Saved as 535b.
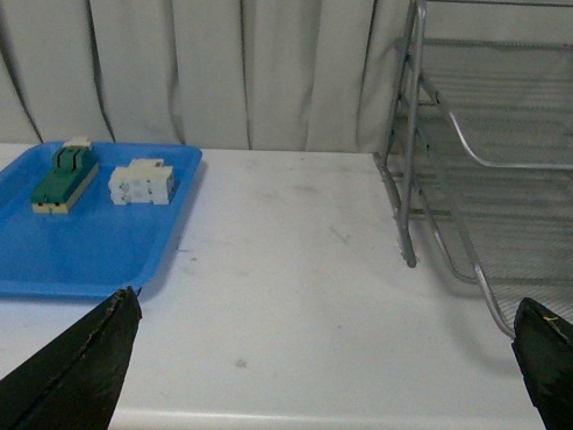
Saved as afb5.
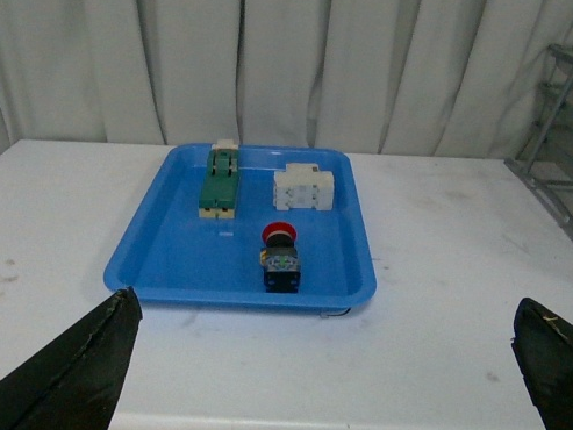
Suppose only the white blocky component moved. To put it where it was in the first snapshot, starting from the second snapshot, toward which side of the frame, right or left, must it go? left
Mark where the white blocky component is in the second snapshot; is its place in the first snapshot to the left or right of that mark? left
